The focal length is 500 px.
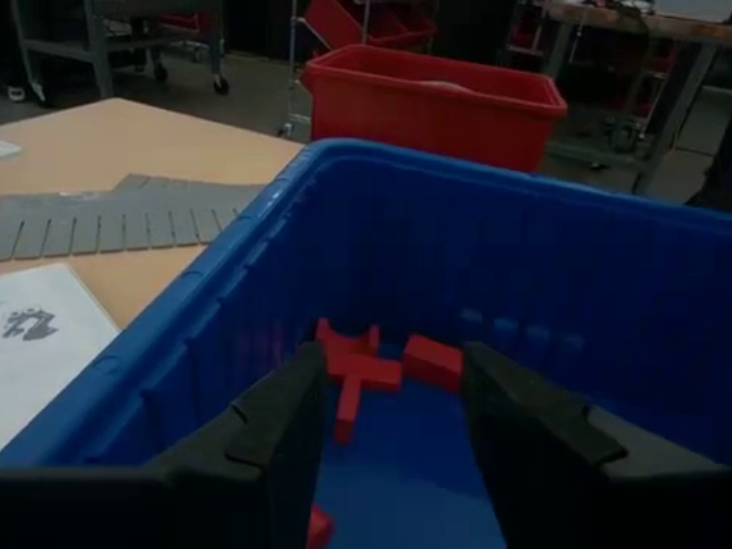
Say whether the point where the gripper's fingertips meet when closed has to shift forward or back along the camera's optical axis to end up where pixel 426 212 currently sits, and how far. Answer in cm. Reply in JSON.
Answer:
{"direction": "forward", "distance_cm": 29.2}

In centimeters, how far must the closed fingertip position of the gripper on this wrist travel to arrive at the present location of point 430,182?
30.1

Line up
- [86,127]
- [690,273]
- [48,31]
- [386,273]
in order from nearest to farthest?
[690,273] < [386,273] < [86,127] < [48,31]

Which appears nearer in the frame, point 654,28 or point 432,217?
point 432,217

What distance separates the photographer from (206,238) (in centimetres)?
67.9

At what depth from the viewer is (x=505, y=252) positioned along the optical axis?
391mm

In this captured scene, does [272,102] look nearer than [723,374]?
No

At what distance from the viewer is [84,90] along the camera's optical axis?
3370mm

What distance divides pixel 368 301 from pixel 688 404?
27.2 centimetres

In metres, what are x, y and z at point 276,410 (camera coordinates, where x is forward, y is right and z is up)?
(0.073, -0.013, -0.020)

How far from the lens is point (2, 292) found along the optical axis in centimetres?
49.9

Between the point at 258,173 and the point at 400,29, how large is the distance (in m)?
2.720

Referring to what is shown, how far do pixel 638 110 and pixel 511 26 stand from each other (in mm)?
1090

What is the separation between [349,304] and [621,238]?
22.5 cm

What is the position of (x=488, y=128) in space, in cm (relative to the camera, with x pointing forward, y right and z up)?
(105.0, 25.8, 30.7)

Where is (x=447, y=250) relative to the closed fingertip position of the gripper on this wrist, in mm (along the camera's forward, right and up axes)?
(298, 60, 39)

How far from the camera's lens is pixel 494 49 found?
11.696ft

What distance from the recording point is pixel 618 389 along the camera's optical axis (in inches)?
16.07

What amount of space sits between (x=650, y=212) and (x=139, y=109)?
1.122m

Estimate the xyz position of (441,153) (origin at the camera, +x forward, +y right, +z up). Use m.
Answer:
(1.104, 0.167, 0.269)

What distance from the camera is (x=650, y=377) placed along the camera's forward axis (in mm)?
397

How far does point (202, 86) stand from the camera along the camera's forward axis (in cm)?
392.2

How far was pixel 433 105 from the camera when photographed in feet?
3.467

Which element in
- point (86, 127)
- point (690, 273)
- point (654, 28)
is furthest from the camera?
point (654, 28)

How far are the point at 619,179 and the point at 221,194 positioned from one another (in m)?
3.124

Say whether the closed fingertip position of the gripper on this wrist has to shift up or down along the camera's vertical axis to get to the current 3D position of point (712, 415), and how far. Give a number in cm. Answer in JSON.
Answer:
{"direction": "down", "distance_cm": 9.0}

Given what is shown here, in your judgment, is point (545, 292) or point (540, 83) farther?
point (540, 83)
